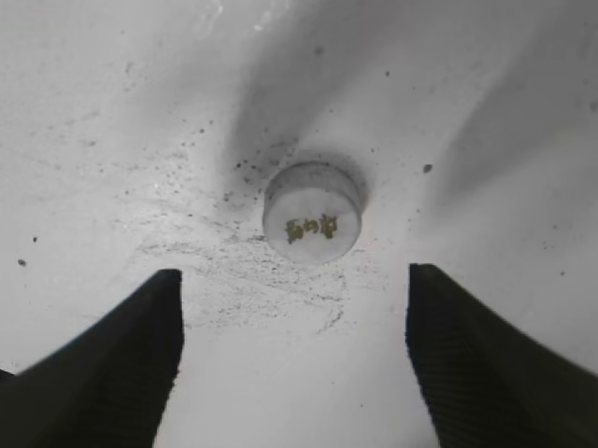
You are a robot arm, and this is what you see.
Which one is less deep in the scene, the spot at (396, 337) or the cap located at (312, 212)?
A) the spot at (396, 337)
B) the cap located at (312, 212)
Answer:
B
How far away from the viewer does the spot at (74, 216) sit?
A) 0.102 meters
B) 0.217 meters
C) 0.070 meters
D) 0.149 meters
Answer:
D
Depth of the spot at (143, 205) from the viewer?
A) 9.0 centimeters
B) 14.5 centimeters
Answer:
B
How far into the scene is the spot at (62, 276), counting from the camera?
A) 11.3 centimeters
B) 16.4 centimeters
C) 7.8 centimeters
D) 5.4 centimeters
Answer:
B
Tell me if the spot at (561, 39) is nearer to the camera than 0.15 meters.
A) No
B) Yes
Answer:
B
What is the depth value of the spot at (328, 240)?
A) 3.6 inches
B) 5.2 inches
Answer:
B
